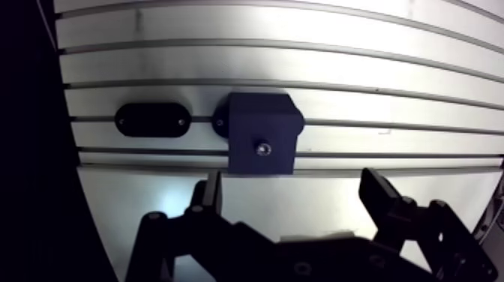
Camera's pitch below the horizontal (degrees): 64 deg
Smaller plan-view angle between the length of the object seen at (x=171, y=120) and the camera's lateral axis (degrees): 5 deg
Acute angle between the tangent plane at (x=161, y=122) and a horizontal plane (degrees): 22 deg
